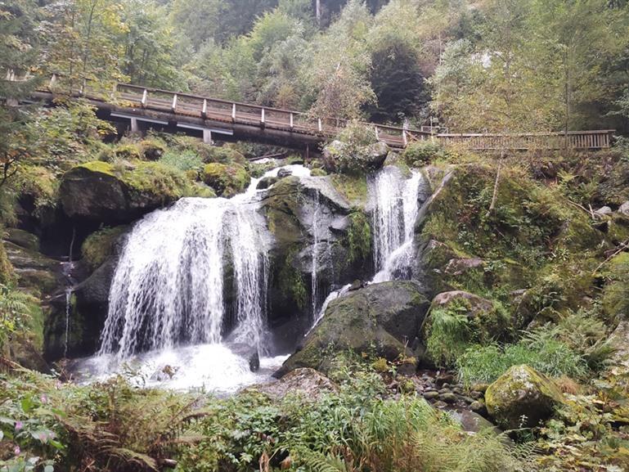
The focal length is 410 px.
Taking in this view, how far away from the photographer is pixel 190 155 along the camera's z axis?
1691cm

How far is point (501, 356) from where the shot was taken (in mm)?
7411

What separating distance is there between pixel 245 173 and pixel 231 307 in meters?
7.64

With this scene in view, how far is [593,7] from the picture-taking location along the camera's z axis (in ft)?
50.2

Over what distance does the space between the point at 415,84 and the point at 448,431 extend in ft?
82.4

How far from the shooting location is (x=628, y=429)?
4180 mm

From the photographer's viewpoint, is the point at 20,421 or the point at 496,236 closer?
the point at 20,421

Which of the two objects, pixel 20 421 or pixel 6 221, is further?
pixel 6 221

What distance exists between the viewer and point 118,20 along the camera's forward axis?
14194 mm

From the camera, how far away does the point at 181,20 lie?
4308 cm

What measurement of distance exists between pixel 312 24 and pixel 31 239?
34.4 metres

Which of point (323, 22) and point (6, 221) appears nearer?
point (6, 221)

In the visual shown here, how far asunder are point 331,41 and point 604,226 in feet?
68.1

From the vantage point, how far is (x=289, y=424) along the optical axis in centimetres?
375

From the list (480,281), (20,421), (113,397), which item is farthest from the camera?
(480,281)

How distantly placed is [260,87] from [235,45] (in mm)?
7029

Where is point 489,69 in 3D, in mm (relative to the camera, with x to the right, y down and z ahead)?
(6569, -6262, 15471)

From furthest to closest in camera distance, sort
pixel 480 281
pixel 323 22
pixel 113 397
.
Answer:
pixel 323 22, pixel 480 281, pixel 113 397

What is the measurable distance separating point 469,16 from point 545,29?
13.6 meters

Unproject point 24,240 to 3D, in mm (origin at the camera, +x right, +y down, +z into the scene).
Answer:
(-7796, 111, 11109)

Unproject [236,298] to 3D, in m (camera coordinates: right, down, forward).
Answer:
(-2.11, 1.71, 11.21)

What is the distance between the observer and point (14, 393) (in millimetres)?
3221

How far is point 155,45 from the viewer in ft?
75.4
